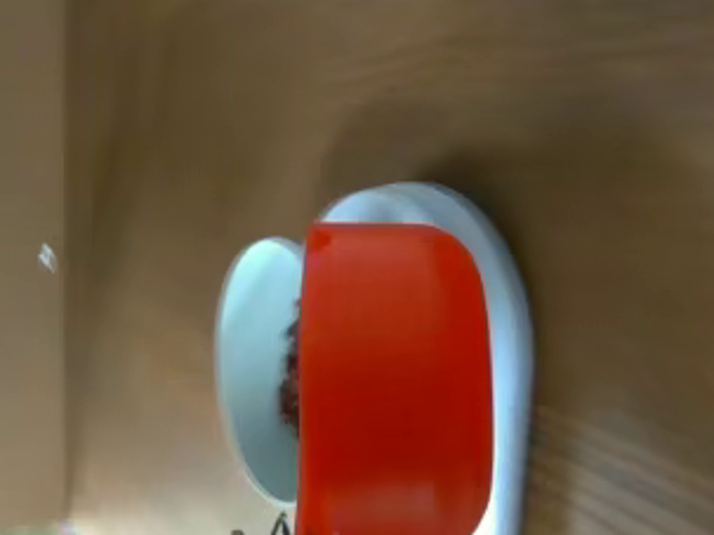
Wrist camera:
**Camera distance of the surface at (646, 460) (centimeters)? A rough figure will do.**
28 centimeters.

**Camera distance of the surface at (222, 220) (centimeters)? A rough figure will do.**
60 centimeters.

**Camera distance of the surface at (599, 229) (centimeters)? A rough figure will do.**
30 centimeters.

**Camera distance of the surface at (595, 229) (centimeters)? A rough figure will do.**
30 centimeters.

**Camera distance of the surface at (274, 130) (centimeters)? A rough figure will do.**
52 centimeters.

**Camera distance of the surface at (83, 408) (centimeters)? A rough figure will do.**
99 centimeters.

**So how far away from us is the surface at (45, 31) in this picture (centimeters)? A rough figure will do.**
102 centimeters.

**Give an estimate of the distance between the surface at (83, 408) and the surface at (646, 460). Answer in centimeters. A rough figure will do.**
85 centimeters.

